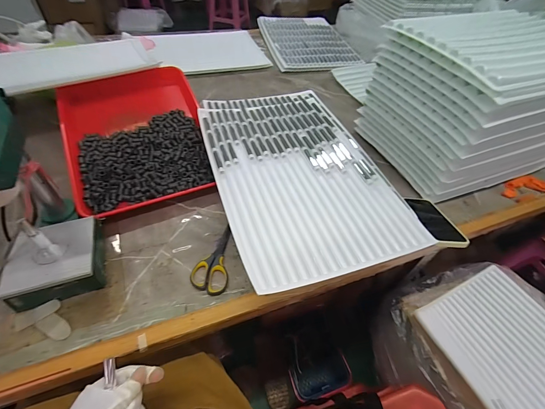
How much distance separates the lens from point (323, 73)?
1.046 metres

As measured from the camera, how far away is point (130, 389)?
12.70 inches

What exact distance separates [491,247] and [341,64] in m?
1.188

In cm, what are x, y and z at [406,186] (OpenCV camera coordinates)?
(33.3, -4.4, 69.8)

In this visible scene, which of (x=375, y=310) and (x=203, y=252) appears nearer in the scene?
(x=203, y=252)

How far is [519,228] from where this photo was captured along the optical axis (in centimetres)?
140.5

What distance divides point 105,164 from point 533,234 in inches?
66.47

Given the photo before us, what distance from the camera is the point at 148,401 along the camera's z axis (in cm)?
41.3

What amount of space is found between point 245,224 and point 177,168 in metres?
0.248

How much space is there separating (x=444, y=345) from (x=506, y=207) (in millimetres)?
343

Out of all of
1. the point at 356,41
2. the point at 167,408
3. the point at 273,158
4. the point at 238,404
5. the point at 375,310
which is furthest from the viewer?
the point at 356,41

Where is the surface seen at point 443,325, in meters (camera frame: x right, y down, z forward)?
(0.402, 0.284, 0.659)

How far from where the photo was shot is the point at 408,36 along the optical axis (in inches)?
22.38

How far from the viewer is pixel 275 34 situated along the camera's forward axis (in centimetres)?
120.8

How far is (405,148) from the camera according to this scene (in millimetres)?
665

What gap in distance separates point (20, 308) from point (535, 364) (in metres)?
1.005

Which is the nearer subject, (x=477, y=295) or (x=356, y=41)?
(x=477, y=295)

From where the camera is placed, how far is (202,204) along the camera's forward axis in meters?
0.603

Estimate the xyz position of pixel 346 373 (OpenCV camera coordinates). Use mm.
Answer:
(248, 569, 948)

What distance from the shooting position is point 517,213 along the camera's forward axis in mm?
615

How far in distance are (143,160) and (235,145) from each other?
0.209 meters

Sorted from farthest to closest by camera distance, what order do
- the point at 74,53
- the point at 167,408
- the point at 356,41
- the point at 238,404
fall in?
the point at 356,41
the point at 74,53
the point at 238,404
the point at 167,408

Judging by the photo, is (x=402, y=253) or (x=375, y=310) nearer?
(x=402, y=253)
